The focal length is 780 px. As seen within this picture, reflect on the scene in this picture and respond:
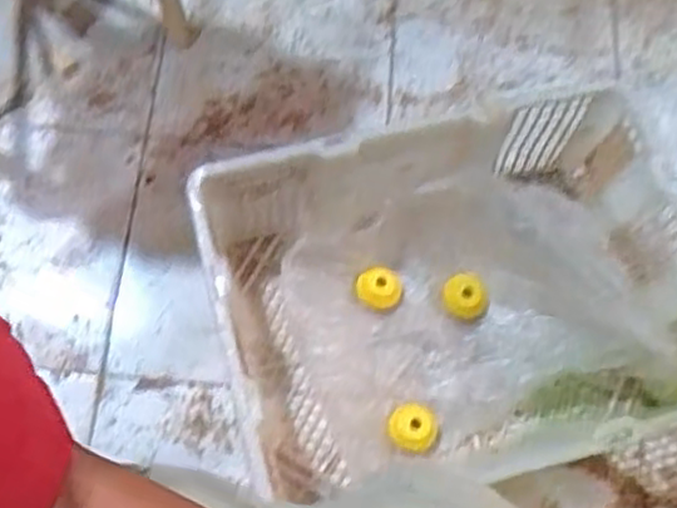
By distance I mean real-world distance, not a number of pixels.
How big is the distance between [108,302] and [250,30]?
16.38 inches

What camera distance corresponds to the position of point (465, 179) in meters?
0.887

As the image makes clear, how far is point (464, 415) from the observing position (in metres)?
0.846

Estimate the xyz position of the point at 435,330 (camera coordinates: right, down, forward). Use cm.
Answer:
(11.0, 8.7, 89.2)

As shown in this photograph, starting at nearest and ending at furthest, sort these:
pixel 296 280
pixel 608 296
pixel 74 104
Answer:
1. pixel 608 296
2. pixel 296 280
3. pixel 74 104

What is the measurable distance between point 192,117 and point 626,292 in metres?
0.560

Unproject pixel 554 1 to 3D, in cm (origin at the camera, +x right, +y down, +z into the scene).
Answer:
(28.9, -33.8, 105.5)

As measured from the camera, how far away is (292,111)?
3.352ft

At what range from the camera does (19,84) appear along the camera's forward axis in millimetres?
995

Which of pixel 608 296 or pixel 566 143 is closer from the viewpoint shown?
pixel 608 296

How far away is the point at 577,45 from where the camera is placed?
1.047 meters

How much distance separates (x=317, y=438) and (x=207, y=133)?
405 mm

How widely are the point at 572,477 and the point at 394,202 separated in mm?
359

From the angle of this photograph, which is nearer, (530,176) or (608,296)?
(608,296)

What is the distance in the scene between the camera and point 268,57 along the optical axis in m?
1.026

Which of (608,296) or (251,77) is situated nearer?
(608,296)

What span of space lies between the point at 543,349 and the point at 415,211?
20.8 cm

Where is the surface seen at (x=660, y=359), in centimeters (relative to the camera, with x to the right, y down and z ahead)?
(32.3, 10.6, 79.6)

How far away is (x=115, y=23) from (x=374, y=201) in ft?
1.460

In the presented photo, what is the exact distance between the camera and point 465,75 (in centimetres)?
106.8

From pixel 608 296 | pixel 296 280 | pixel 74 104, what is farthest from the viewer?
pixel 74 104

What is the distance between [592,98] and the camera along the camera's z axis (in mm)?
874

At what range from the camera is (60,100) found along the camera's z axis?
100.0cm
